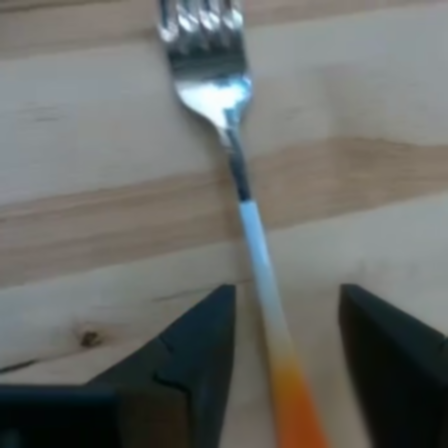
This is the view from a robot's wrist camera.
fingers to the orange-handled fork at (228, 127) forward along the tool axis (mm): 19
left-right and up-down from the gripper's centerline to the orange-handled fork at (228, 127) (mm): left 18; up 44
